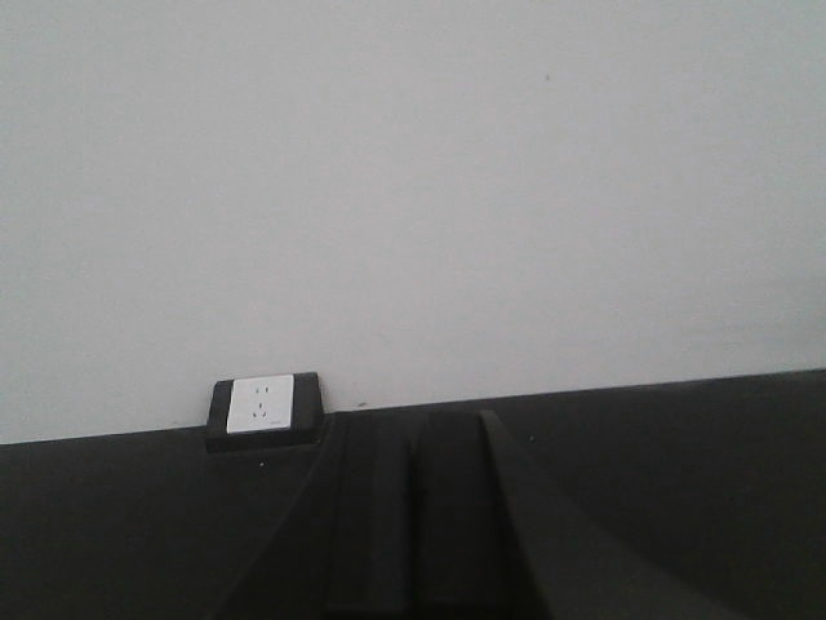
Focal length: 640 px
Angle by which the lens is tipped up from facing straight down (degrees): 73 deg
